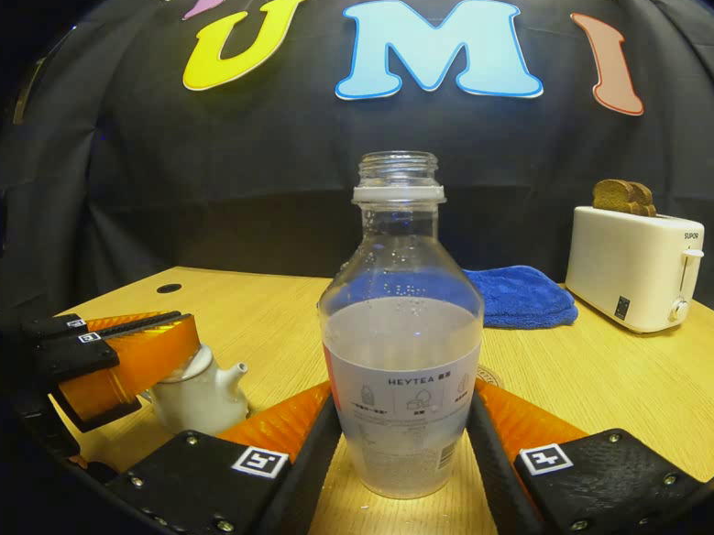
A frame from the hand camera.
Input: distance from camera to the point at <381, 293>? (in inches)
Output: ~3.5 inches
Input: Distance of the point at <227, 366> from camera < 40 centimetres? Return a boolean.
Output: true
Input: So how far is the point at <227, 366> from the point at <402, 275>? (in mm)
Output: ~266 millimetres
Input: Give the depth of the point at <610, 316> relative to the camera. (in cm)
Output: ~27.6 centimetres
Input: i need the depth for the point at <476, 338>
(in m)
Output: ~0.092 metres
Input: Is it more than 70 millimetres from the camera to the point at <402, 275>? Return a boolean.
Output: true
